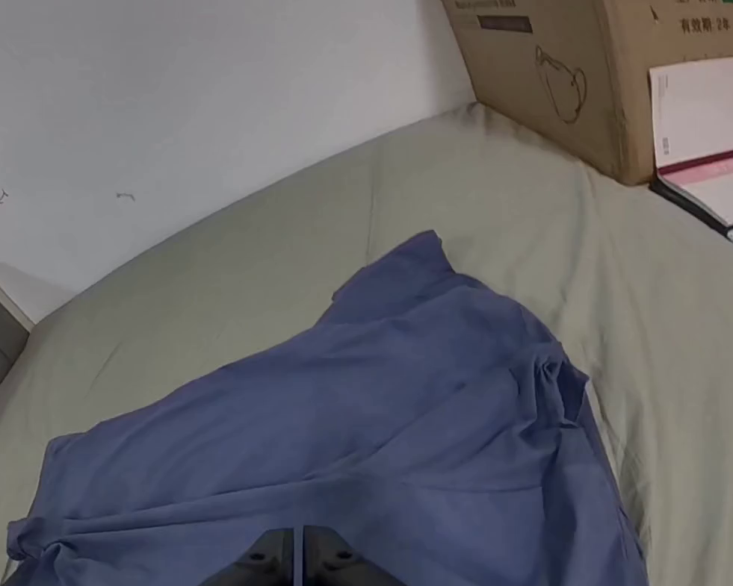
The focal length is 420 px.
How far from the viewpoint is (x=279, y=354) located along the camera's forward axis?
0.478 meters

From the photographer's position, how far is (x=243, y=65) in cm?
89.3

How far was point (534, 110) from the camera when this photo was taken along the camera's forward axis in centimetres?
72.5

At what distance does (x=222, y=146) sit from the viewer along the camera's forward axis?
991mm

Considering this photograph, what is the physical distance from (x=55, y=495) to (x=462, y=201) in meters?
0.718

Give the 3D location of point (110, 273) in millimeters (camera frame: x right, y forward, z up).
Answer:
(-732, 1080, 77)

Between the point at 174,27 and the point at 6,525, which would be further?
the point at 174,27

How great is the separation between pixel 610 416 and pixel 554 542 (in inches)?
4.32

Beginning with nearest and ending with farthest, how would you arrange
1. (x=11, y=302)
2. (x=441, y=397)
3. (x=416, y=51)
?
(x=441, y=397), (x=416, y=51), (x=11, y=302)

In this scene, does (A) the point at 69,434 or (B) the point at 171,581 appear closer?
(B) the point at 171,581

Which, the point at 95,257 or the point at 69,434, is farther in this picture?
the point at 95,257

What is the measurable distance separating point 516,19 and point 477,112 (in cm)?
33.0

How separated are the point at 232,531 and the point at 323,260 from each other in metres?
0.403

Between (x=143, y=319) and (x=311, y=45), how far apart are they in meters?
0.723

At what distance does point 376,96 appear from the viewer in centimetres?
99.0

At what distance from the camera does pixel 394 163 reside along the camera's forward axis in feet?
2.746

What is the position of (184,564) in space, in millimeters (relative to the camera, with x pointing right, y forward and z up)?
(-154, 294, -237)

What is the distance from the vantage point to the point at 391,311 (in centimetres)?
46.6

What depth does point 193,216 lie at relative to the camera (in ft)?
3.519

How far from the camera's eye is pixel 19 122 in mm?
812

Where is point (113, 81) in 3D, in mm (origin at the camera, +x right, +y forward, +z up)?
(-581, 839, 545)

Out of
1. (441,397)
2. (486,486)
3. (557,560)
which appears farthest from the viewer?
(441,397)

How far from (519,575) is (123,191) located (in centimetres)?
116.4
